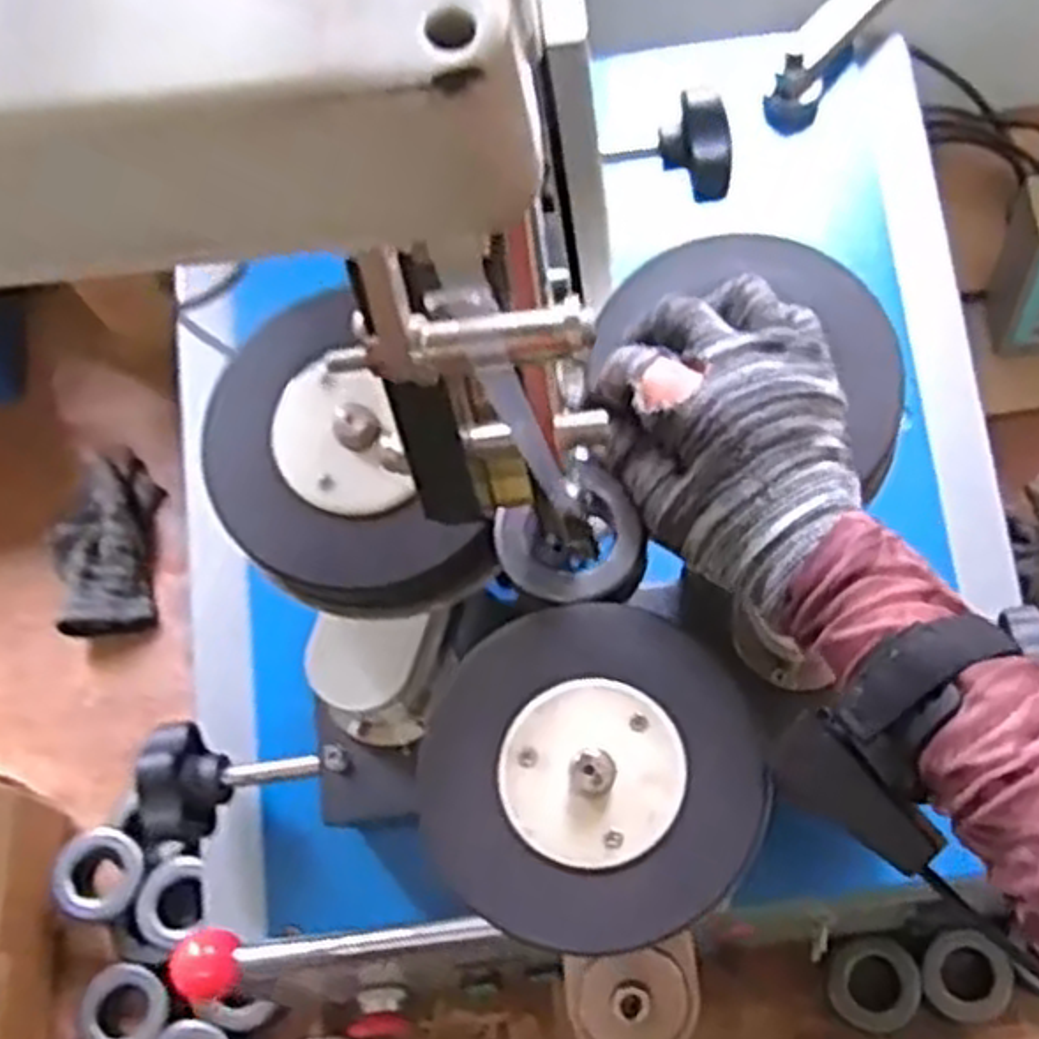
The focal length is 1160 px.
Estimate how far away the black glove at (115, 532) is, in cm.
93.7
